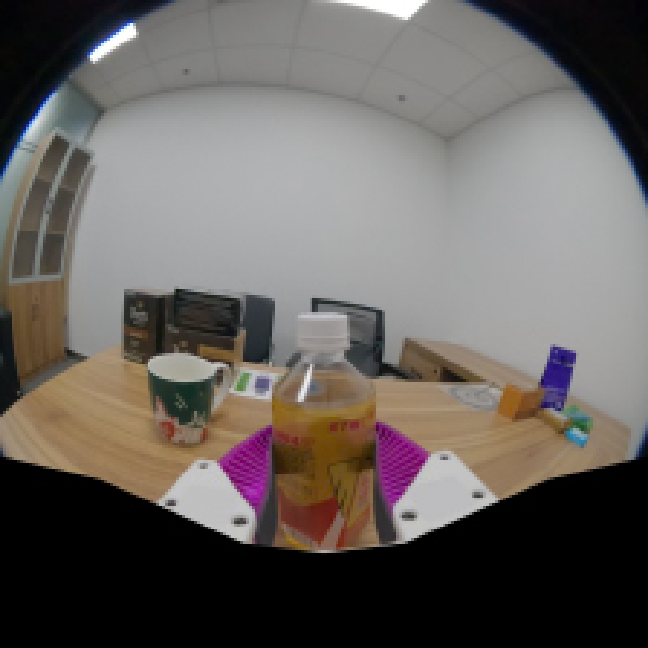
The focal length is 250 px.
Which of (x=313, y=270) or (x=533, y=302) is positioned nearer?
(x=533, y=302)

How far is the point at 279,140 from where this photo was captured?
1.39 metres

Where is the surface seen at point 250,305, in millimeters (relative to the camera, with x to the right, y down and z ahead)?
(-412, -95, 1341)

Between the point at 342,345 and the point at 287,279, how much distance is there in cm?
148.6

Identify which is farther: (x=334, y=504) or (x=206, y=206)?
(x=206, y=206)

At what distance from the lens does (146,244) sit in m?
1.30

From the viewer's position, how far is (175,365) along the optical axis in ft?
0.93

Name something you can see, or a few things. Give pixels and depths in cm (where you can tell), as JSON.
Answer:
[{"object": "wooden table", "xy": [88, 423]}, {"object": "bottle", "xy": [322, 429], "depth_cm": 10.2}, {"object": "mug", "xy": [186, 391], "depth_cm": 22.5}]

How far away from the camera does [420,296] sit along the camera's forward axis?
1.78 meters

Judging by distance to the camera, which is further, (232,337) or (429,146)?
(429,146)

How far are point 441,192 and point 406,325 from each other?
1.15m

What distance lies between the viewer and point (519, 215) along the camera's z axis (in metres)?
1.06

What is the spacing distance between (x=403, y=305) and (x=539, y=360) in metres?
1.05

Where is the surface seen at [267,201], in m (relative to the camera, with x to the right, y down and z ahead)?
(-0.370, -0.775, 1.452)

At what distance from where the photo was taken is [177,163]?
1.25 meters

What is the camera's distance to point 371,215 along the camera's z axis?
1619mm

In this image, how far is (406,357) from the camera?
4.592ft

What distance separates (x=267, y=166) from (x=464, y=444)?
5.736ft
